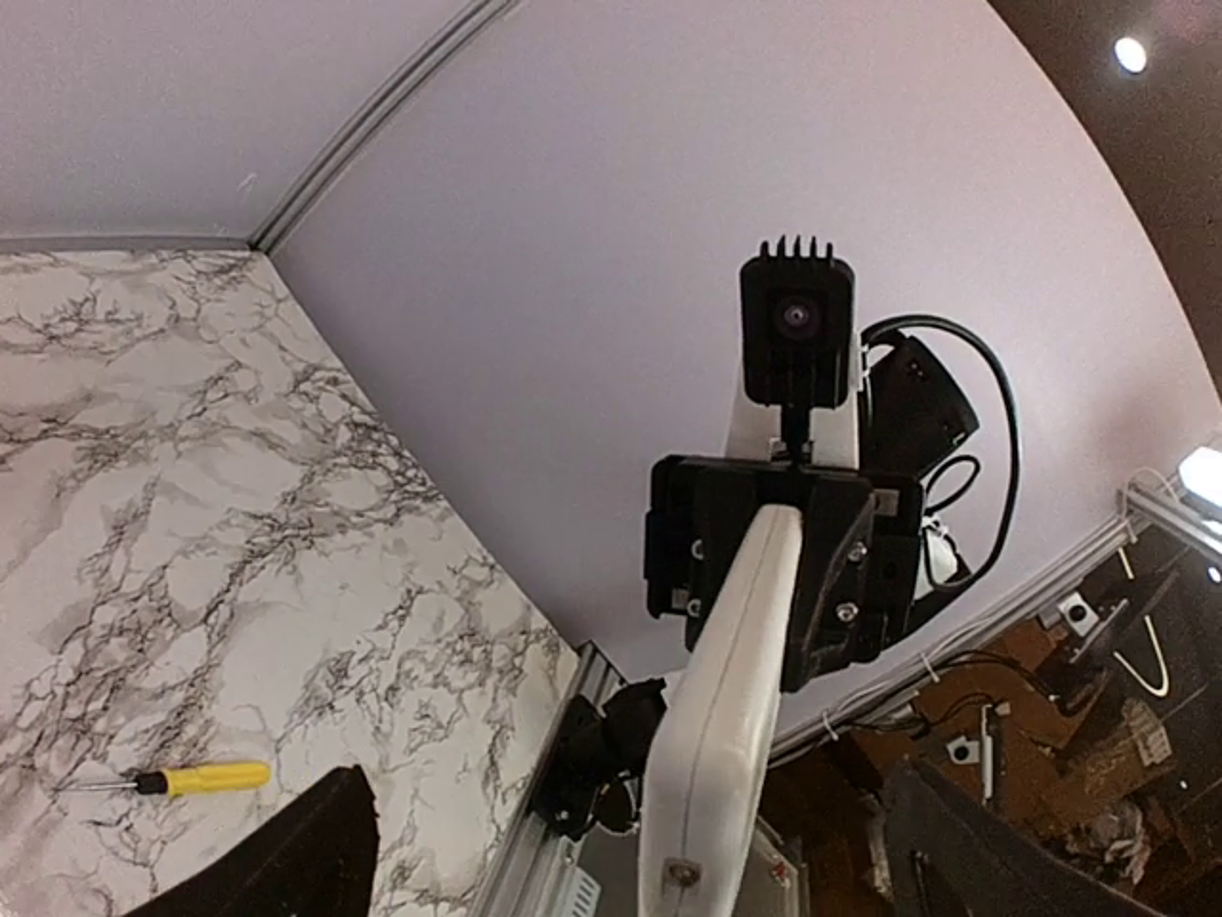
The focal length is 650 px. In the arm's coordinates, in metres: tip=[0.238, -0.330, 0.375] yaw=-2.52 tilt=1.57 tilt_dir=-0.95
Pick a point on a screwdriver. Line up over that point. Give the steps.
Screwdriver: at (249, 774)
Spot straight below the gripper: (629, 808)
Gap right in the picture: about 0.019 m (as if seen from straight overhead; perspective puts the point's pixel left of the landing spot)
Gap up in the picture: about 0.173 m
Picture right, in the arm's axes = (cos(yaw), sin(yaw)) = (cos(-2.52), sin(-2.52)) = (-0.813, -0.582)
Picture up, in the arm's axes = (-sin(yaw), cos(yaw)) = (0.582, -0.813)
Move = gap right * picture right + gap up * picture up = 0.019 * (-0.813, -0.582) + 0.173 * (0.582, -0.813) = (0.085, -0.152) m
New position = tip + move = (0.238, -0.330) + (0.085, -0.152) = (0.323, -0.482) m
Distance to move = sqrt(0.085^2 + (-0.152)^2) = 0.174 m
Lined up before the move (within 0.02 m)? 0.174 >= 0.02, so no
